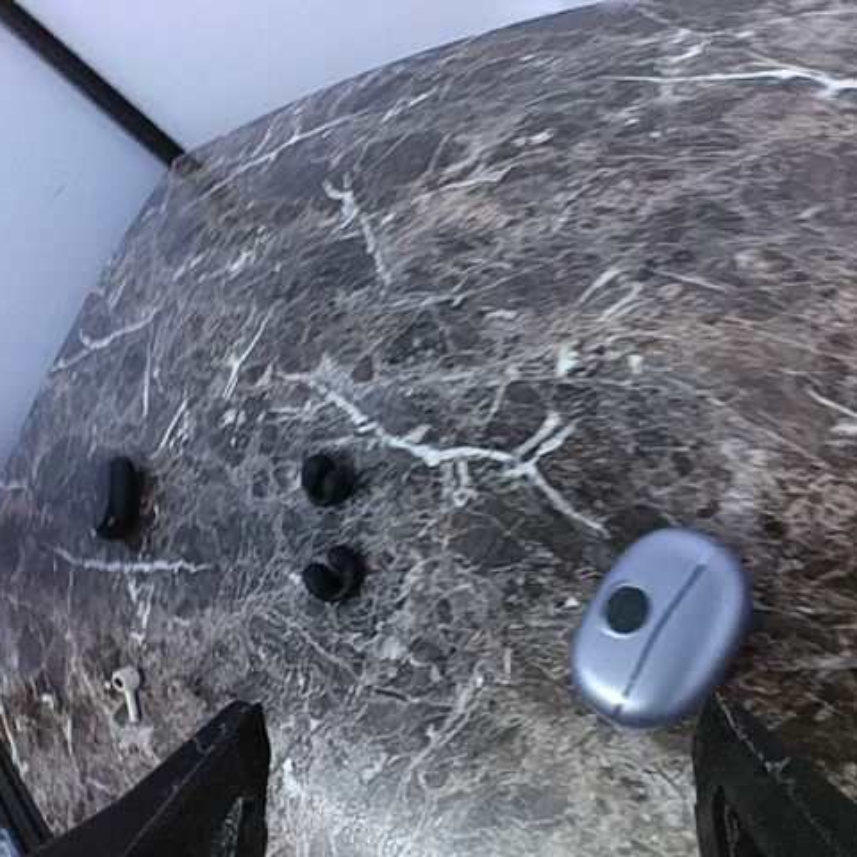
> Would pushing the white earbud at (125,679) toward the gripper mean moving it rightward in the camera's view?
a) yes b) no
a
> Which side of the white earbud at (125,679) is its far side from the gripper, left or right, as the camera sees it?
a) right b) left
b
